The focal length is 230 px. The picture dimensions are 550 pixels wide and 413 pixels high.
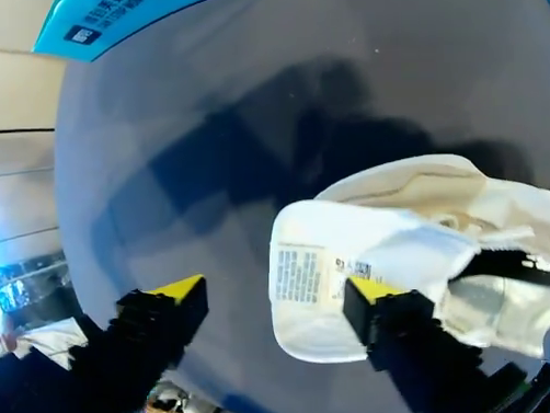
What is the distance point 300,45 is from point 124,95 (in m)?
0.244

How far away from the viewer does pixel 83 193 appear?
1.061 feet

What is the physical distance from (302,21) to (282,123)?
9.8 cm

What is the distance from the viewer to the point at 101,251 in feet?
1.080

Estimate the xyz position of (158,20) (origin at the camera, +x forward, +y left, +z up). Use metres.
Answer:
(0.202, 0.157, 0.242)

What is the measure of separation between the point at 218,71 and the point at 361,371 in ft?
1.145

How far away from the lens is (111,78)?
9.85 inches

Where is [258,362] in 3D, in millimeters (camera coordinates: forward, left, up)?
(243, 21, -196)

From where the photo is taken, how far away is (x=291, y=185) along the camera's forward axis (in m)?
0.187

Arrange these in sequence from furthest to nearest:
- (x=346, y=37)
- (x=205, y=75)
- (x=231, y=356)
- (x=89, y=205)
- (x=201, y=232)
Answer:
(x=89, y=205)
(x=231, y=356)
(x=201, y=232)
(x=205, y=75)
(x=346, y=37)

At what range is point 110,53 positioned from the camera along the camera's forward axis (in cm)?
24.6

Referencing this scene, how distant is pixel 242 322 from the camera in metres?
0.235

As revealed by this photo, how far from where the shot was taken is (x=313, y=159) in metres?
0.176

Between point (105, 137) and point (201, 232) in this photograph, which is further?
point (105, 137)

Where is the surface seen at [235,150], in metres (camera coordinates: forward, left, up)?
(0.198, 0.035, 0.049)

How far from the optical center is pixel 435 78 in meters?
0.128

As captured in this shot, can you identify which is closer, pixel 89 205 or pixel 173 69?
pixel 173 69

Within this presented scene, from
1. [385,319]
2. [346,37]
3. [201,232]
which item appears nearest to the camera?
[385,319]

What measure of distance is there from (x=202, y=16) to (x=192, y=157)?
16.2 cm

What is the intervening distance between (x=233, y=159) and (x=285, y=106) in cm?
6.4

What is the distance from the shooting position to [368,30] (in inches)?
5.38

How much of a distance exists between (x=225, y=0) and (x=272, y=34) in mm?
84

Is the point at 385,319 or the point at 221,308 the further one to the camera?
the point at 221,308
